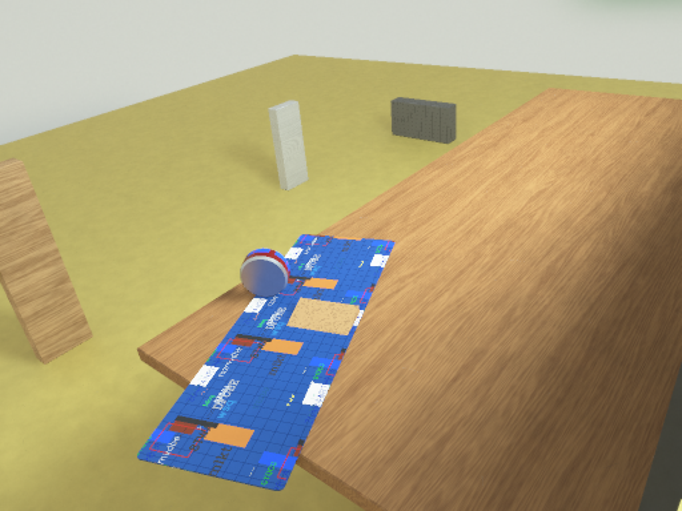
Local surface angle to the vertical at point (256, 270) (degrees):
0
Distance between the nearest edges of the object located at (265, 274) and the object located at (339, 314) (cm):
3.7
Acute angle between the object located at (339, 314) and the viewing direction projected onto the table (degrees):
67
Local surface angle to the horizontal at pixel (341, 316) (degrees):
13
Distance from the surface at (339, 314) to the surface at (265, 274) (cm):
15.0
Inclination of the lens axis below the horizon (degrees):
31
